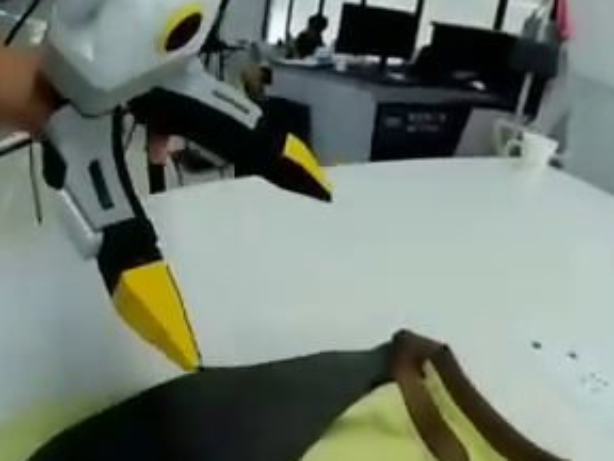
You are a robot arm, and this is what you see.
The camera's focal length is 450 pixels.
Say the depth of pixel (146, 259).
180 mm
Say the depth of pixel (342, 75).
2277 mm
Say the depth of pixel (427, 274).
435 mm
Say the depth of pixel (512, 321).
363 mm
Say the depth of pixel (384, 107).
2118 mm
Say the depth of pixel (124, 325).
353 mm
